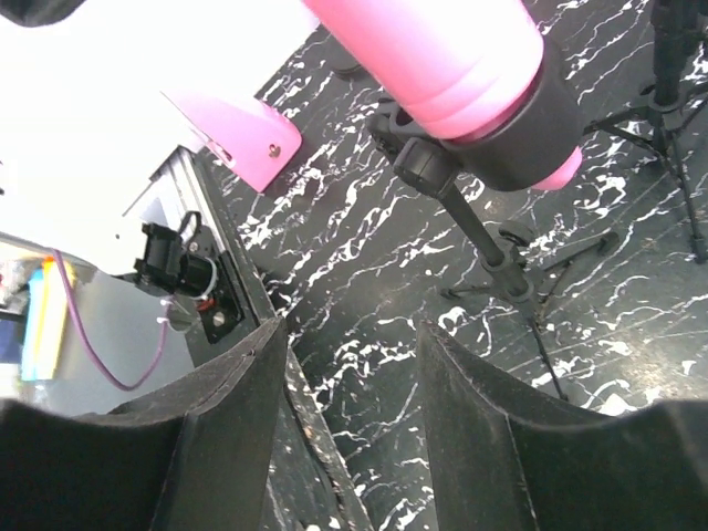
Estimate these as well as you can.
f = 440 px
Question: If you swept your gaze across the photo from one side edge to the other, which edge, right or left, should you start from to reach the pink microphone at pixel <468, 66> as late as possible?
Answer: Left.

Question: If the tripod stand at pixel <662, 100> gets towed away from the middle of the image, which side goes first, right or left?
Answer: Right.

